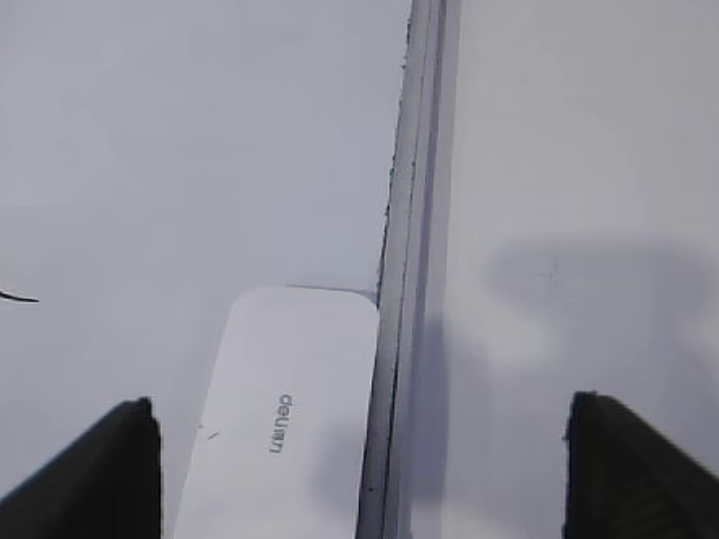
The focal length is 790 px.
The z-distance from the camera to the spot at pixel (307, 114) is 16.6 inches.
Of the spot at pixel (187, 518) and the spot at pixel (197, 382), the camera is closer to the spot at pixel (187, 518).
The spot at pixel (12, 156) sits 16.0 inches from the camera.
Straight-line distance, the spot at pixel (187, 518) to the spot at pixel (591, 270): 8.4 inches.
Given the spot at pixel (473, 103) and the spot at pixel (591, 270), the farther one from the lens is the spot at pixel (473, 103).
